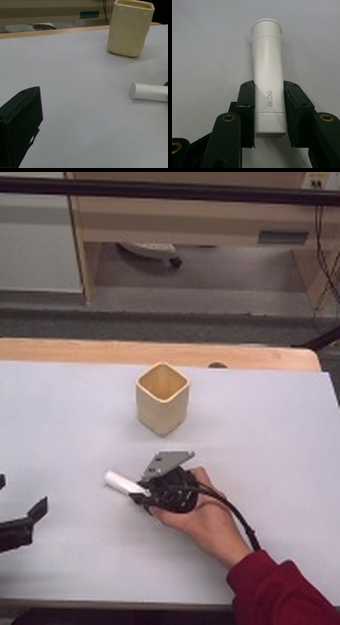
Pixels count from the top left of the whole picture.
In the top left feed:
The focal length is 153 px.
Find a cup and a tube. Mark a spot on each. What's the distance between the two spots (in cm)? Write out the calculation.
Cup: pixel (131, 28), depth ~ 31.4 cm
Tube: pixel (152, 92), depth ~ 23.8 cm
Offset across the image ~ 12.9 cm
Depth offset = 31.4 - 23.8 = 7.6 cm
Straight-line distance = sqrt(offset across the image**2 + depth offset**2) = sqrt(12.9**2 + 7.6**2) = 15.0 cm
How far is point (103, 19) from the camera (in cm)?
162.7
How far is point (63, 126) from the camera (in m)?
0.197
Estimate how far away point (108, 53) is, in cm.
36.9
